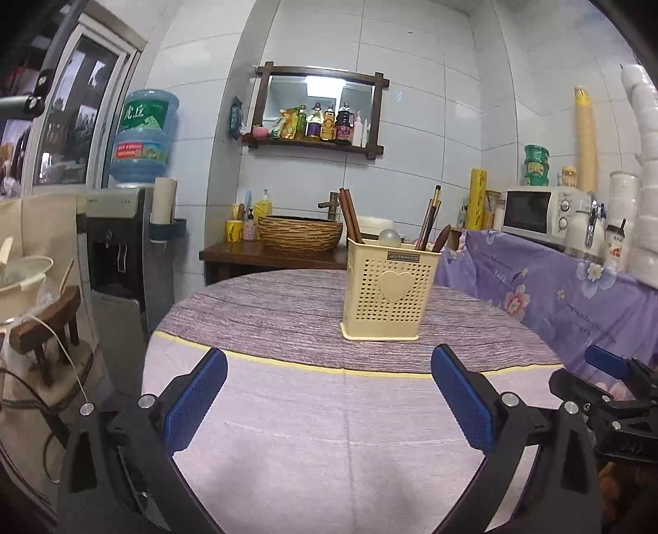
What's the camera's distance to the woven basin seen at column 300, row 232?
roughly 970 millimeters
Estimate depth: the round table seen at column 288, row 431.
roughly 205 millimeters
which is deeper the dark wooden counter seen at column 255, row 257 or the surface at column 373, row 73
the surface at column 373, row 73
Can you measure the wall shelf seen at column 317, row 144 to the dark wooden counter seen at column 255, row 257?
roughly 721 millimeters
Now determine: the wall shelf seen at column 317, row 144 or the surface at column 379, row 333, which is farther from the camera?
the wall shelf seen at column 317, row 144
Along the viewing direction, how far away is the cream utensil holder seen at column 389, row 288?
roughly 376 millimeters
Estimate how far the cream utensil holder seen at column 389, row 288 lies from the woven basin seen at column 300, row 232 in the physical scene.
roughly 654 millimeters
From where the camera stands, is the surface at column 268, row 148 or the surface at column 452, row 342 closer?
the surface at column 452, row 342
